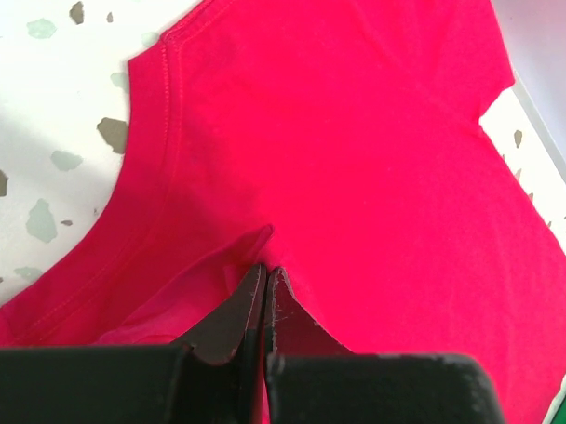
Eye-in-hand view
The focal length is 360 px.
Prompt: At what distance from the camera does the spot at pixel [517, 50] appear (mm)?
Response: About 325 mm

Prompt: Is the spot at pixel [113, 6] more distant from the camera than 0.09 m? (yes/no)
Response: Yes

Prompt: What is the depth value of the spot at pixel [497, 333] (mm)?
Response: About 411 mm

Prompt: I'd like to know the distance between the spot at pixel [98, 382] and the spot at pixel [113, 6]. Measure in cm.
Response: About 20.4 cm

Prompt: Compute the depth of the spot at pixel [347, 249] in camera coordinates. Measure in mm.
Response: About 282 mm

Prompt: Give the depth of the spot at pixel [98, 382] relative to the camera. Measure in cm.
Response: About 3.2 cm

